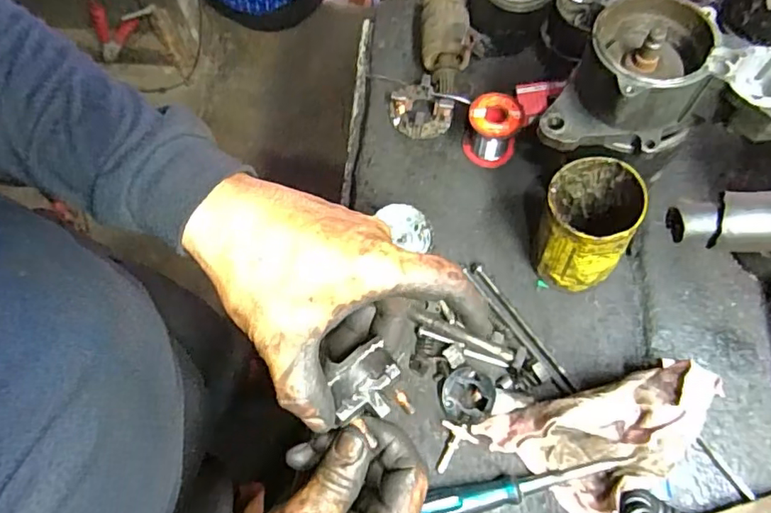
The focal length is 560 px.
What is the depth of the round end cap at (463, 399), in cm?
47.6
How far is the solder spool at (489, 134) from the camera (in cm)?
56.8
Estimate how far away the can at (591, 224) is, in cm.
48.4
